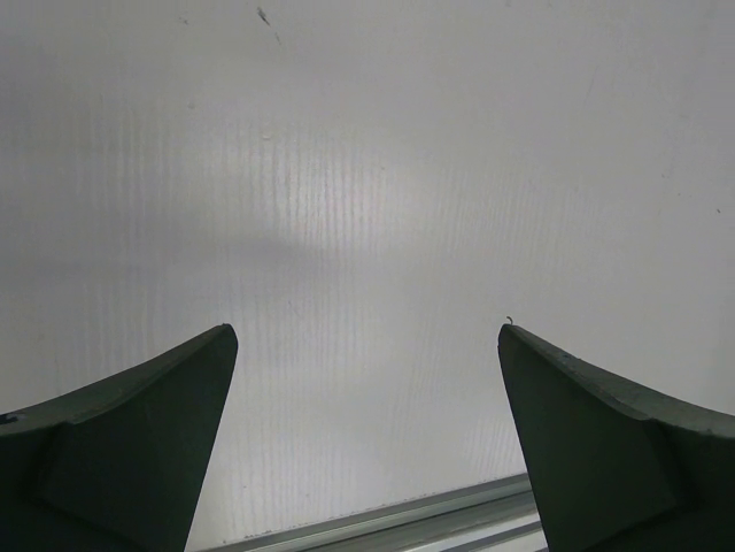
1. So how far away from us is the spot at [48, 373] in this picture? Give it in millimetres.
197 millimetres
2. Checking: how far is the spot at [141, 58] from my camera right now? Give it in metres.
0.183 metres
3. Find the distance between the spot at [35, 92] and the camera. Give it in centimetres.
17.2 centimetres
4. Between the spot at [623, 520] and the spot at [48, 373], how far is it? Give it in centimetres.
22.1 centimetres
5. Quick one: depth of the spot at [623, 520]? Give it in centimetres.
7.7 centimetres
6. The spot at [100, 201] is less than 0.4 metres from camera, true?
yes
